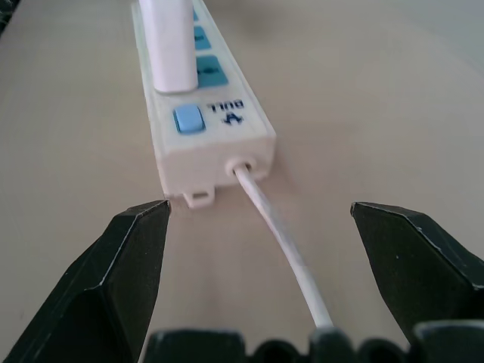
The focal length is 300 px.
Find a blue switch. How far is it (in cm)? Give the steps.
Location: (189, 120)
Edge pixels: (175, 123), (201, 115)
Size in the image = √((201 - 175)² + (123 - 115)²) = 27 px
True size ≈ 1.3 cm
Depth = focal length × true size / size in the image = 300 × 1.3 / 27 = 14.4 cm
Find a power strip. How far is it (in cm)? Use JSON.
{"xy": [210, 130], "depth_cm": 14.7}
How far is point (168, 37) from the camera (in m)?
0.136
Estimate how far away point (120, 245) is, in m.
0.066
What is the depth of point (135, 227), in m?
0.072
